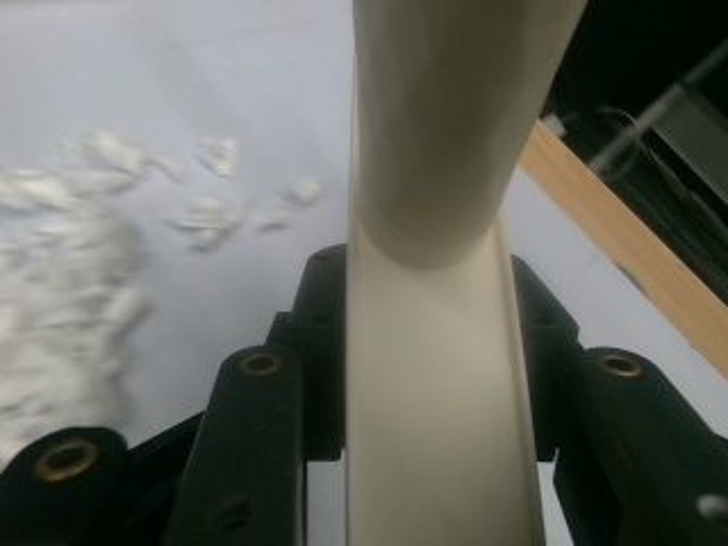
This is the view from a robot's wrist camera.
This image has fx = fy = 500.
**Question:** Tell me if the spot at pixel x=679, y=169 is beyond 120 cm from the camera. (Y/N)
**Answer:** Y

